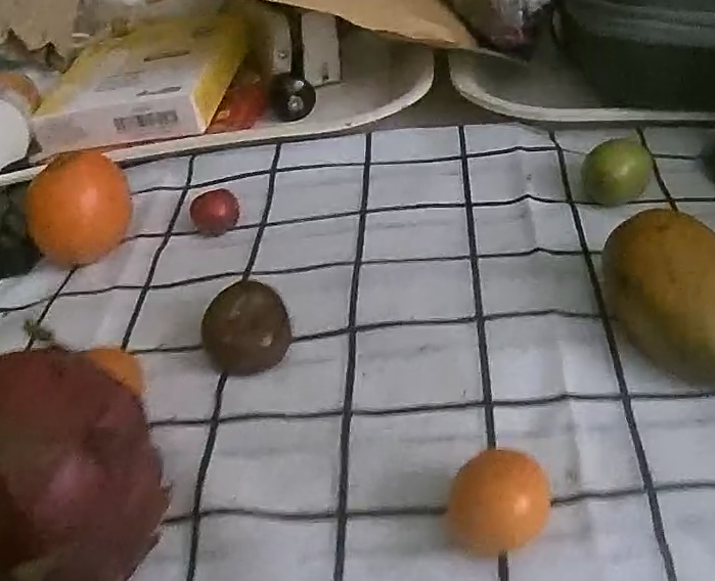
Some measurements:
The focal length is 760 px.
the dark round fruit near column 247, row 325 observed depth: 267 mm.
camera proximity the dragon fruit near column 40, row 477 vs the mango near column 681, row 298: The dragon fruit.
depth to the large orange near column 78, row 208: 324 mm.
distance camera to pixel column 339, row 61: 443 mm.
